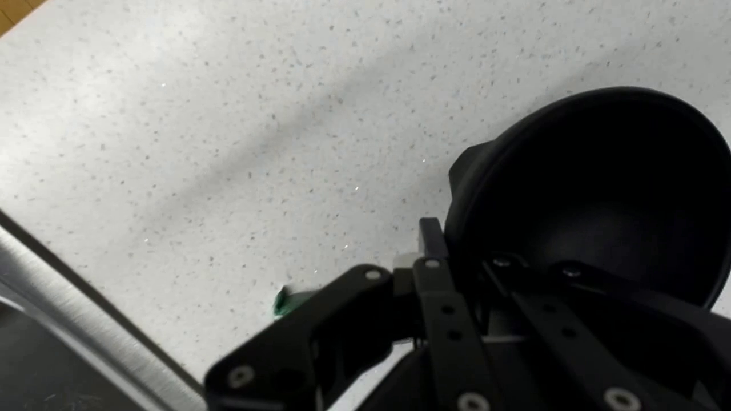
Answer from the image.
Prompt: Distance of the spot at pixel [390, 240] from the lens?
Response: About 29.0 centimeters from the camera.

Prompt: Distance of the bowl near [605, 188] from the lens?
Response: About 18.9 centimeters from the camera.

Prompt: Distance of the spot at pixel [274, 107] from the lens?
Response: About 25.4 centimeters from the camera.

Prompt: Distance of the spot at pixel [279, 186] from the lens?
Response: About 27.0 centimeters from the camera.

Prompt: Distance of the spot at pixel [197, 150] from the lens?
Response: About 25.8 centimeters from the camera.

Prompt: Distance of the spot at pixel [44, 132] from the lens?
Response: About 24.5 centimeters from the camera.

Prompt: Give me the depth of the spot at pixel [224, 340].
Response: Estimated at 30.3 centimeters.

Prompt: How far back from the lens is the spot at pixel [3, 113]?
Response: Maybe 23.9 centimeters.

